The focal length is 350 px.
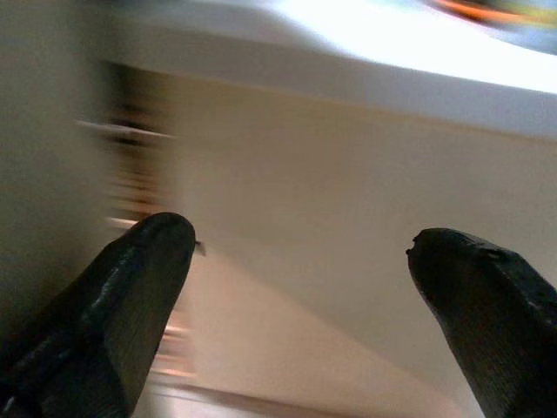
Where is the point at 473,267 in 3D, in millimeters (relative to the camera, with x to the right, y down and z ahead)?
(41, 13, 74)

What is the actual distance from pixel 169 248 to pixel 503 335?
75 mm

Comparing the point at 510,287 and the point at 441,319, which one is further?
the point at 441,319

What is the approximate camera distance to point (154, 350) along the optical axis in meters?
0.079

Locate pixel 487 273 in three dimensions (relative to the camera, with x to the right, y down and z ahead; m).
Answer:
(0.042, 0.014, 0.070)

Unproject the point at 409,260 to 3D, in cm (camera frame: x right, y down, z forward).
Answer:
(3.9, 1.7, 10.4)

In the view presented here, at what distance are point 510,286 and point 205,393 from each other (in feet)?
2.969

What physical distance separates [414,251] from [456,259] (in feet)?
0.068

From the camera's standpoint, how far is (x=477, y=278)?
0.241 ft

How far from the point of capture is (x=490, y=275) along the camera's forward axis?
7.0cm

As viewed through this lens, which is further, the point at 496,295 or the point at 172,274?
the point at 172,274

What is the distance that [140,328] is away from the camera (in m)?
0.070

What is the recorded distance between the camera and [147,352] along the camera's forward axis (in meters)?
0.075

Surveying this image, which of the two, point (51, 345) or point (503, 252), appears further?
point (503, 252)

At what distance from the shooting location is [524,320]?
63mm

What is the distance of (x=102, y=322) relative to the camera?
0.191 feet

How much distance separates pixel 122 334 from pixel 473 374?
0.073 m

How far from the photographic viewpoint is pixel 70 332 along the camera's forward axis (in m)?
0.056

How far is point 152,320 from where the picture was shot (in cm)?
7.7

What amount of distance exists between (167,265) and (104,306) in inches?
1.02

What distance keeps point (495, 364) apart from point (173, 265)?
0.075 m
